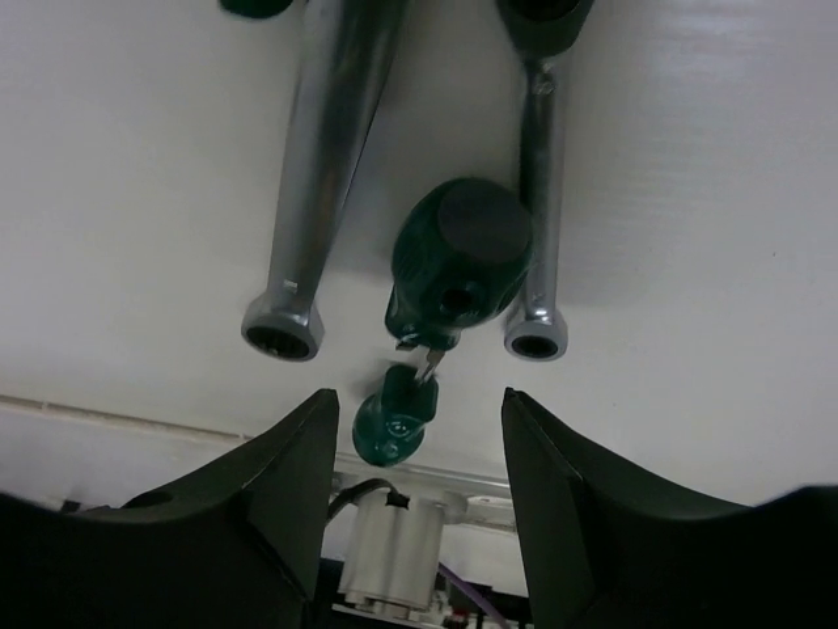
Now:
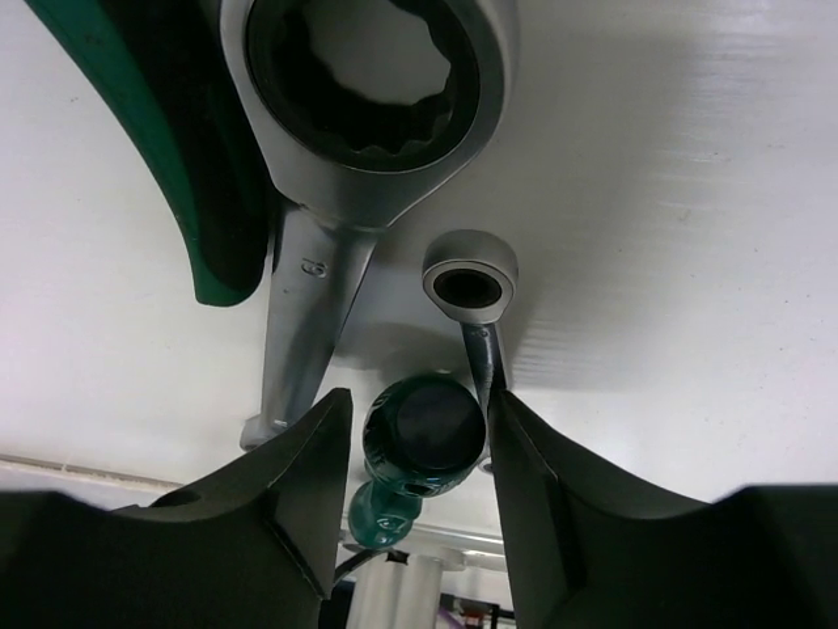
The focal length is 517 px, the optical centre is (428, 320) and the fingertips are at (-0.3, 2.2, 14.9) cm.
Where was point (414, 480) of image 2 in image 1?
[456, 282]
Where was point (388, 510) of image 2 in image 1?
[401, 410]
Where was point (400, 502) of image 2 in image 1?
[414, 402]
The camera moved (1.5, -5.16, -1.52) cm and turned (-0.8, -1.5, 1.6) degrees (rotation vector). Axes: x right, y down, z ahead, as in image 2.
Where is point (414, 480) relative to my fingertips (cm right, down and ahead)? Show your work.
Same point in image 1: (456, 282)
Lens distortion: small
Without the rotation = (456, 282) rotated by (0.8, 1.5, -1.6) degrees = (468, 274)
Parallax in y = 274 − 480 = -206 px
Pixels from centre = 274 − 320 = -46 px
Depth = (focal length × move down − pixels from centre × move ahead) / parallax = (517 × (-5.16) − (-46) × (-1.52)) / (-206) = (-2667.72 − 69.92) / (-206) = -2737.64 / (-206) = 13.3 cm
Right of the camera = (x − centre x) × depth / focal length = (414 − 428) × 13.3 / 517 = -0.4 cm
Down from the camera = (y − centre y) × depth / focal length = (480 − 320) × 13.3 / 517 = 4.1 cm
From the fingertips = (right, down, depth) − fingertips = (-0.4, 4.1, 13.3) − (-0.3, 2.2, 14.9) = (-0.1, 1.9, -1.6) cm
Between the fingers? maybe
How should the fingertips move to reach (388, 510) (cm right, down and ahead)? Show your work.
Same point in image 1: (401, 410)
Lens distortion: small
Without the rotation = (401, 410) rotated by (0.8, 1.5, -1.6) degrees = (417, 403)
Parallax in y = 403 − 510 = -107 px
Pixels from centre = 403 − 320 = 83 px
Depth = (focal length × move down − pixels from centre × move ahead) / parallax = (517 × (-5.16) − 83 × (-1.52)) / (-107) = (-2667.72 − (-126.16)) / (-107) = -2541.56 / (-107) = 23.8 cm
Right of the camera = (x − centre x) × depth / focal length = (388 − 428) × 23.8 / 517 = -1.8 cm
Down from the camera = (y − centre y) × depth / focal length = (510 − 320) × 23.8 / 517 = 8.7 cm
From the fingertips = (right, down, depth) − fingertips = (-1.8, 8.7, 23.8) − (-0.3, 2.2, 14.9) = (-1.5, 6.5, 8.9) cm
Between the fingers? no
